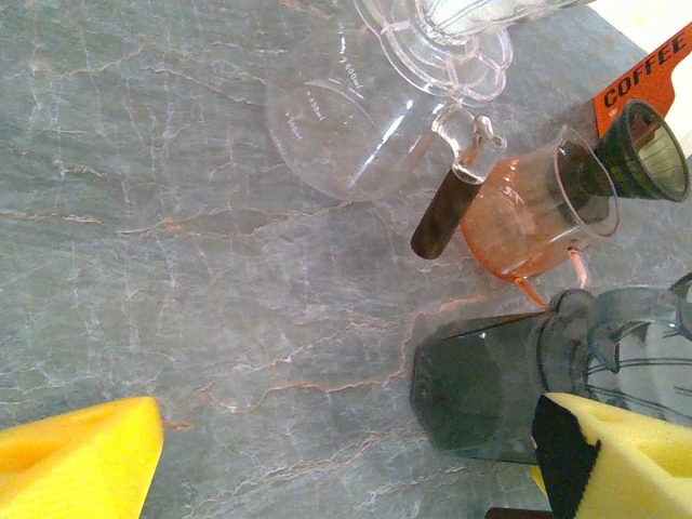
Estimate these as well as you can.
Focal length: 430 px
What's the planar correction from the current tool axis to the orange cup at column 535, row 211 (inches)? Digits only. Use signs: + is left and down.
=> (-5, 1)
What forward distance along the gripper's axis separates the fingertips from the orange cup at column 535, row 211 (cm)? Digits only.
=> 22
